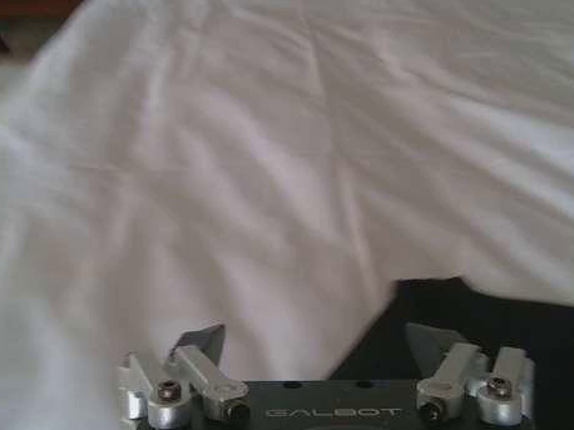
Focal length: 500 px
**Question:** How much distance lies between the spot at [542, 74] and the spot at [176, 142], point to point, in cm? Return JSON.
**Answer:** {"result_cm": 49}

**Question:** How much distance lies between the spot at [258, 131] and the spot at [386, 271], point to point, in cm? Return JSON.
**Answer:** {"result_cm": 23}

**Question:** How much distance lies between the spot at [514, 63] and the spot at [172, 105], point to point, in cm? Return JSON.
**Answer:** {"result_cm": 47}

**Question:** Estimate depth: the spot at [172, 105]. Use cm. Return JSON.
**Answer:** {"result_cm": 58}

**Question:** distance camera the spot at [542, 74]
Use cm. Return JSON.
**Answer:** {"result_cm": 66}

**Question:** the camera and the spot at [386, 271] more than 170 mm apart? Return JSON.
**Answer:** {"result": true}

